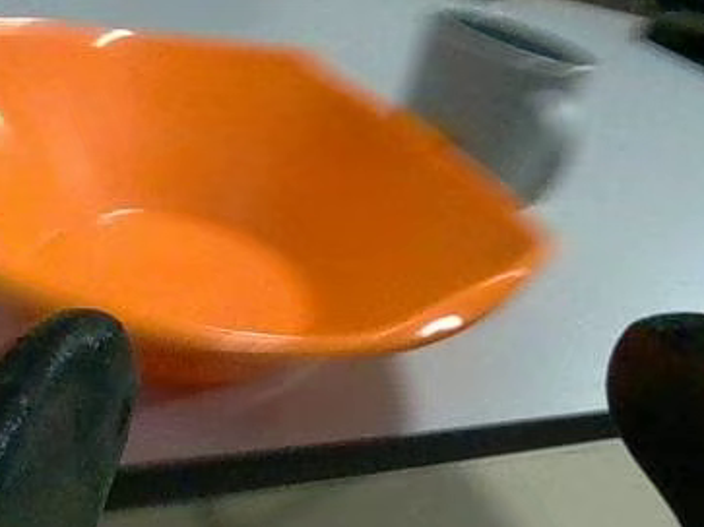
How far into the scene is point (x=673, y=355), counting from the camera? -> 8.9 cm
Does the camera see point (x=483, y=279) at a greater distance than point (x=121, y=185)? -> no
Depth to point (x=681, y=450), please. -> 9.0 cm
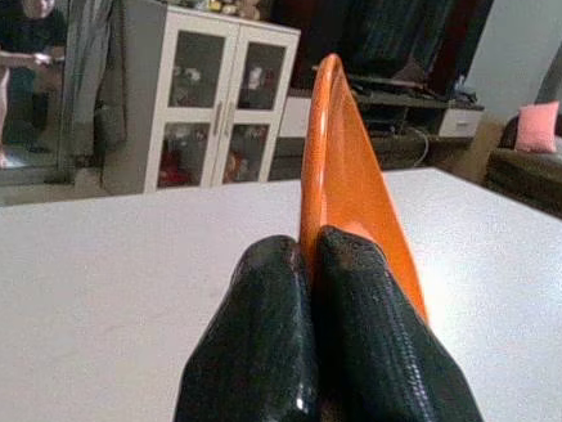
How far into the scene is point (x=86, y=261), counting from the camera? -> 44.3 cm
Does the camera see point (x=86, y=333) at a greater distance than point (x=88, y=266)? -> no
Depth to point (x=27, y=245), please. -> 44.5 cm
